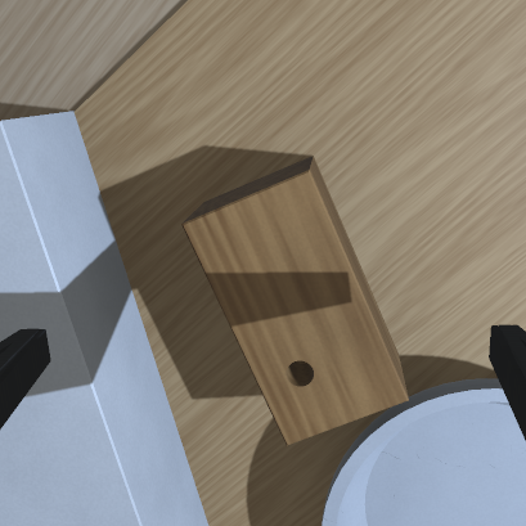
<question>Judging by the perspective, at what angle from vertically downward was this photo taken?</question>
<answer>roughly 17 deg</answer>
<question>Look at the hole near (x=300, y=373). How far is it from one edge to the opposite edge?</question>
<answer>roughly 0.8 centimetres</answer>
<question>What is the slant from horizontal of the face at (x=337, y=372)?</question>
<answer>roughly 0 deg</answer>
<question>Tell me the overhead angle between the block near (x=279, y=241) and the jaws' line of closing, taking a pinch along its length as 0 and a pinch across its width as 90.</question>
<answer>roughly 68 deg</answer>
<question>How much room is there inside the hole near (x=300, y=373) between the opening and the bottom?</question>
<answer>roughly 1.5 centimetres</answer>
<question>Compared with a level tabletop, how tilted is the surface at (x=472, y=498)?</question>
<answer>roughly 0 deg</answer>
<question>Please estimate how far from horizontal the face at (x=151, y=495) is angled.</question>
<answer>roughly 90 deg</answer>
